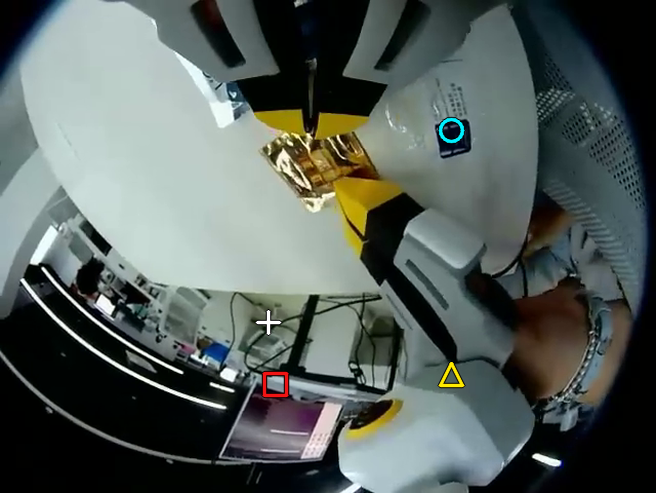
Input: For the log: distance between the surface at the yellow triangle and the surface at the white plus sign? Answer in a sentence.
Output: The distance from the surface at the yellow triangle to the surface at the white plus sign is 321.9 centimeters.
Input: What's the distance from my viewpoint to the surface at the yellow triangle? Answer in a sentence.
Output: The surface at the yellow triangle sits 5.9 centimeters from the camera.
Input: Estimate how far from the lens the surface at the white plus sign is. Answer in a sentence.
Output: The range from the camera to the surface at the white plus sign is 295.5 centimeters.
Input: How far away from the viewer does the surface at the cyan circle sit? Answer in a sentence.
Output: The camera sees the surface at the cyan circle at a depth of 9.3 centimeters.
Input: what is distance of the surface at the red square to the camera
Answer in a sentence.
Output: The camera is separated from the surface at the red square by 39.1 centimeters.
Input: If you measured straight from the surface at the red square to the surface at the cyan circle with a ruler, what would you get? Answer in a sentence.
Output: The Euclidean distance from the surface at the red square to the surface at the cyan circle measures 51.3 centimeters.
